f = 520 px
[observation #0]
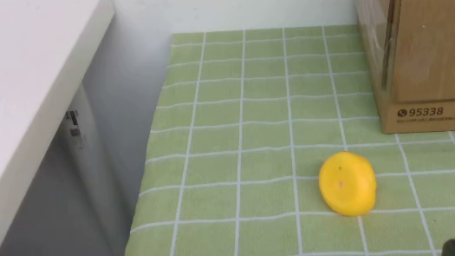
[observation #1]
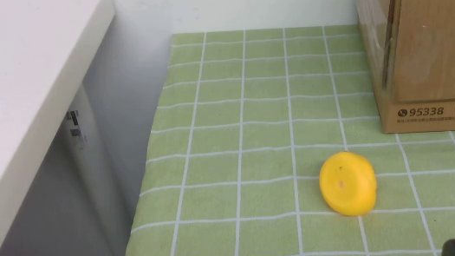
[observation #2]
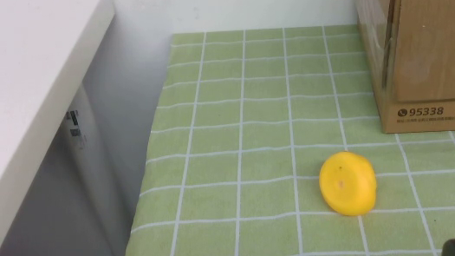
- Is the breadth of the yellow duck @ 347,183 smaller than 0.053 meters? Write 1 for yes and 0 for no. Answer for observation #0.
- 1
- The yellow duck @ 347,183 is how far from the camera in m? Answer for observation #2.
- Maybe 0.368 meters.
